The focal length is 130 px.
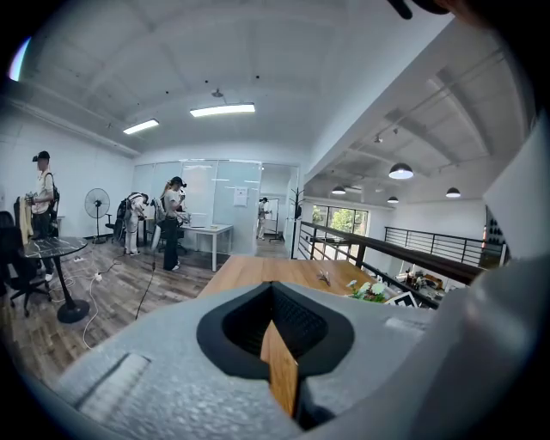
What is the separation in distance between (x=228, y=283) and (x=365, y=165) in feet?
19.498

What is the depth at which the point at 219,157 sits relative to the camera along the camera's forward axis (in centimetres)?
305.9

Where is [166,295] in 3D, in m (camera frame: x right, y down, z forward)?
(-1.345, 0.973, 1.246)

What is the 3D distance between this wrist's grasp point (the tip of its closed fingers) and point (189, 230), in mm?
2535

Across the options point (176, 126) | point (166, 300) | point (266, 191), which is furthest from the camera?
point (266, 191)

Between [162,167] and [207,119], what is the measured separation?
191.3 cm

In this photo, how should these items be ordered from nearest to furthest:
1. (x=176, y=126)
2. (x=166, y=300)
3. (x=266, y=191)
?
(x=166, y=300), (x=176, y=126), (x=266, y=191)

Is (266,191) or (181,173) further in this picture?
(266,191)

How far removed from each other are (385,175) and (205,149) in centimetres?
695.0

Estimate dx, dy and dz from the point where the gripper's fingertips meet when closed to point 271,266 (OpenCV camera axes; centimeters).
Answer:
(-0.7, 28.7, 78.4)

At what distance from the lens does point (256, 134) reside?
301.5 centimetres

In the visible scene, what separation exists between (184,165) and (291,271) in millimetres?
3876

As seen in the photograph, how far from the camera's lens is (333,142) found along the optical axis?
1605 mm

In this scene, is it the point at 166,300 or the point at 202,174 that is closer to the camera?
the point at 166,300

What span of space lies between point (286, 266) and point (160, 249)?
3.414 metres

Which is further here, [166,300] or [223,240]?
[223,240]

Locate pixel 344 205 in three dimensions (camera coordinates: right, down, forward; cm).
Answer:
(356.0, -65.4, 591.5)

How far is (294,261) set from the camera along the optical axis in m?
1.009

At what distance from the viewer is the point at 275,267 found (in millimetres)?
880

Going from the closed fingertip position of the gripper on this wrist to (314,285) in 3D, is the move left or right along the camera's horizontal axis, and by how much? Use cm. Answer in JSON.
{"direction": "right", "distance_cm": 22.7}

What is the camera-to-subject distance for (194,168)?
121.25 inches

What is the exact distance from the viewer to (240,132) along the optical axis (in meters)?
3.006

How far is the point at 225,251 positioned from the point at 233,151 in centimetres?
258.4

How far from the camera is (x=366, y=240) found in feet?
3.325

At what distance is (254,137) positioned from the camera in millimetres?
3029

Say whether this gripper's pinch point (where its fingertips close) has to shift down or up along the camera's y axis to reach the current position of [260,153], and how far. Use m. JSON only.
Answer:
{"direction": "up", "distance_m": 1.711}

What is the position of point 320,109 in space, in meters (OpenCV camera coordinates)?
(1.012, -2.304, 2.164)
